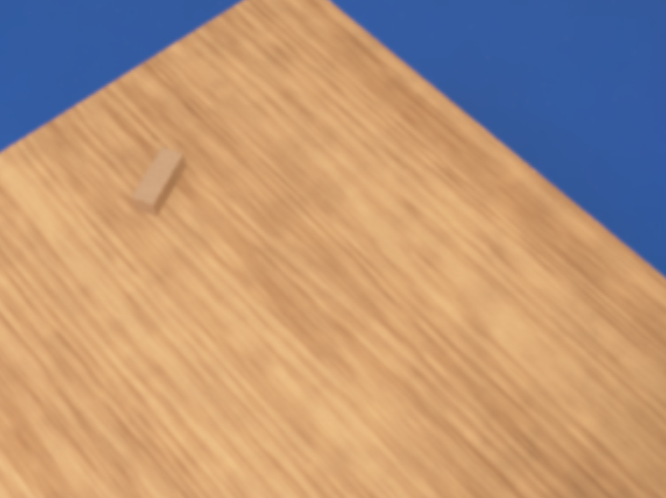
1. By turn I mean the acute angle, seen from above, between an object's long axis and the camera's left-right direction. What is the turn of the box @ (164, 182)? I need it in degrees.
68
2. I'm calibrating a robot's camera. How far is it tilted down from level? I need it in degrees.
61
